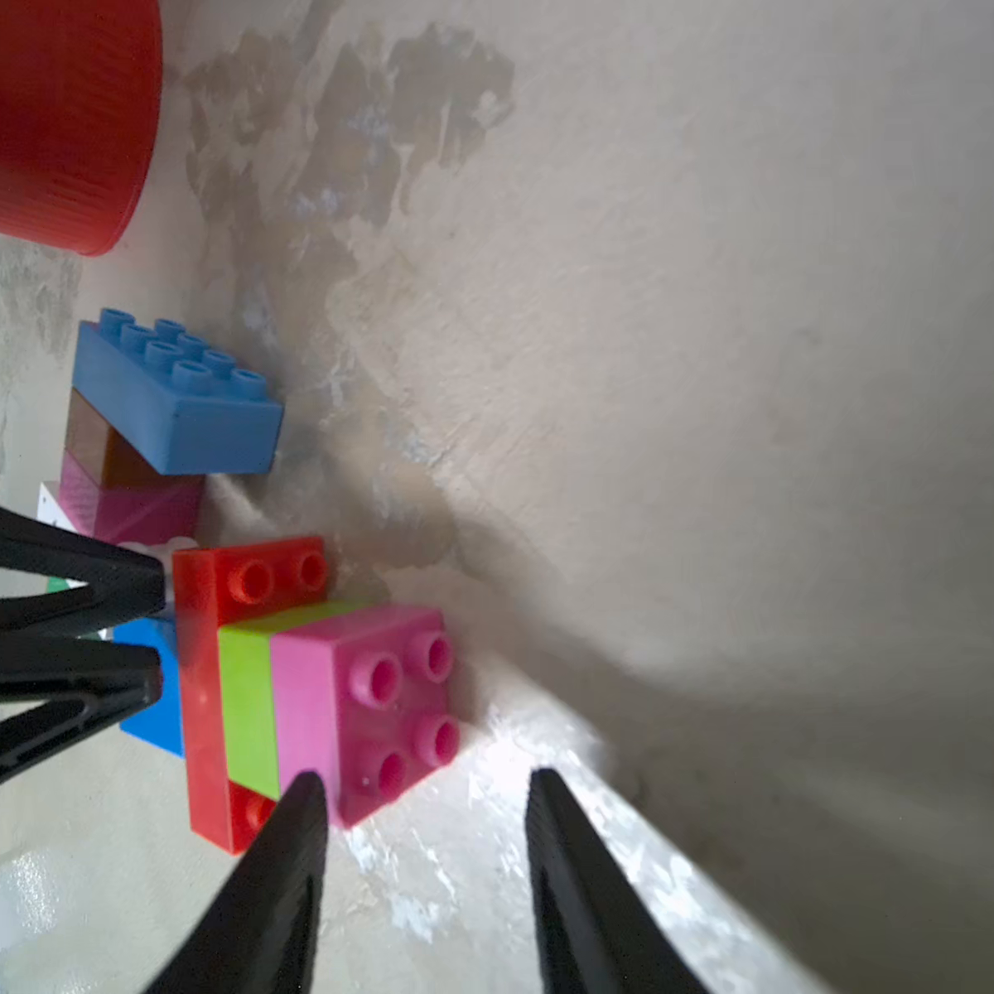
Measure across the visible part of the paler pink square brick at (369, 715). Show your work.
True span ≈ 3.5 cm
Edges: (275, 723), (447, 710)
Span in the image = √((447 - 275)² + (723 - 710)²) = 172 px
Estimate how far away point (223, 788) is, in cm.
12.2
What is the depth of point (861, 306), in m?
0.078
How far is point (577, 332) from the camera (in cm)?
10.5
